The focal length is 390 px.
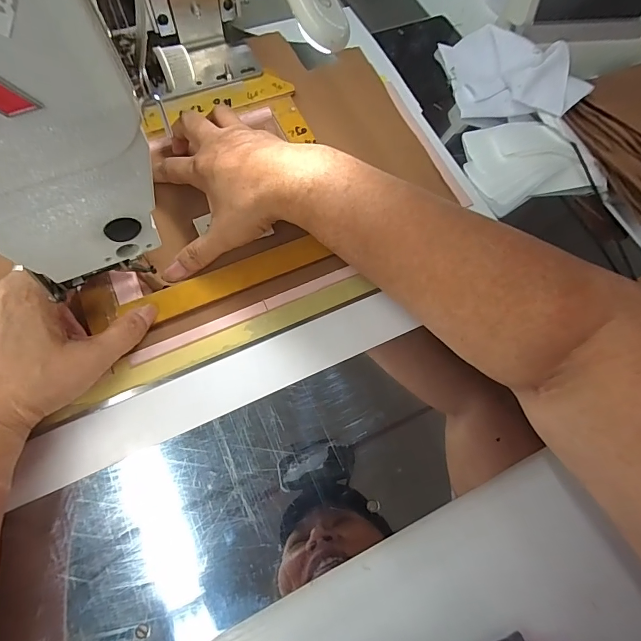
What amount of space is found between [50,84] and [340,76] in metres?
0.35

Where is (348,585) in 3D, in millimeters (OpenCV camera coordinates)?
(19, 183, 271)

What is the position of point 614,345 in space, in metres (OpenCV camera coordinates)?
(0.148, 0.013, 0.198)

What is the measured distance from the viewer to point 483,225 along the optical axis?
235mm

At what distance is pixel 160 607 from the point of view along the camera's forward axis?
24.4 cm

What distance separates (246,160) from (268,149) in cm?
1.7

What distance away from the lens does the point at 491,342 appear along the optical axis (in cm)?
23.3

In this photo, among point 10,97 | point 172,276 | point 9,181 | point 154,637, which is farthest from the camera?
point 172,276

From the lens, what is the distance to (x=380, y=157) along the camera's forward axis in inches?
14.89

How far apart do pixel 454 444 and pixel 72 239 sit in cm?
34.5

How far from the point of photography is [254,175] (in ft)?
0.88

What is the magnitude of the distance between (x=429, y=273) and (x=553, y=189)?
23.5cm

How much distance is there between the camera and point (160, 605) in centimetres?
24.5

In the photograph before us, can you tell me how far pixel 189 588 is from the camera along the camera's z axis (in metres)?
0.25

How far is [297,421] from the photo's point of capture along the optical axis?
0.29 meters

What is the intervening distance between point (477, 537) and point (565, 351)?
0.16m

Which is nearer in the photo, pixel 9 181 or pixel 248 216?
pixel 9 181

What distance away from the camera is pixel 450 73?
16.81 inches

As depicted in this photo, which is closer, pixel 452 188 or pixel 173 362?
pixel 173 362

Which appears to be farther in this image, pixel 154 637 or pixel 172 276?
pixel 172 276

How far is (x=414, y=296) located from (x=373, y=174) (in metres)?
0.08

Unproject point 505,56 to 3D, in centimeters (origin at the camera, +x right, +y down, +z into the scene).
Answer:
(19.0, -27.1, 40.4)

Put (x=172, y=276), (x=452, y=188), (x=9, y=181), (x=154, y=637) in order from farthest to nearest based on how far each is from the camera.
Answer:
1. (x=452, y=188)
2. (x=172, y=276)
3. (x=154, y=637)
4. (x=9, y=181)
